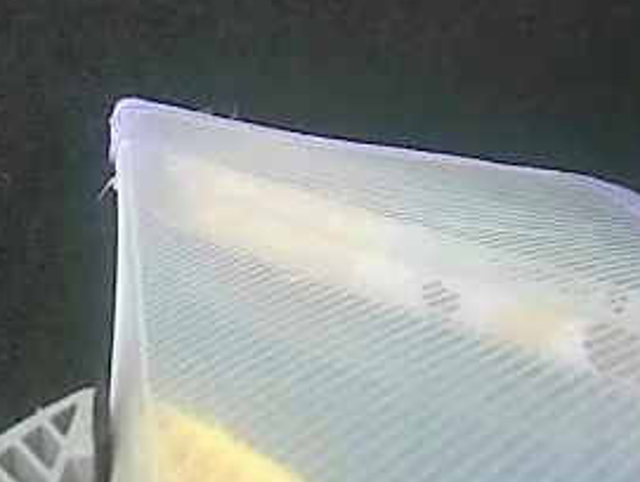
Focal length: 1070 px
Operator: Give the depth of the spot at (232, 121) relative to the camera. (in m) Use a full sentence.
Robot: The camera sees the spot at (232, 121) at a depth of 0.251 m.
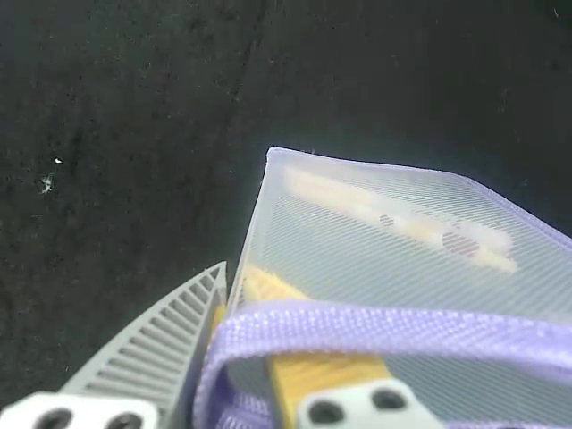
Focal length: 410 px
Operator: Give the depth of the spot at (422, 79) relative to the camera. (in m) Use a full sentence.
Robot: The camera sees the spot at (422, 79) at a depth of 0.252 m.
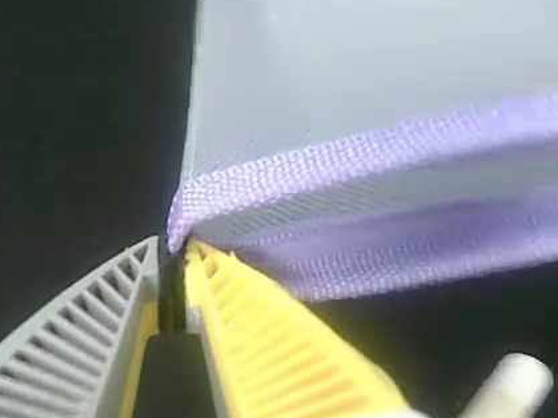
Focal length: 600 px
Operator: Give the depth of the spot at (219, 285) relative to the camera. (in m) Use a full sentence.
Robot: The camera sees the spot at (219, 285) at a depth of 0.113 m.
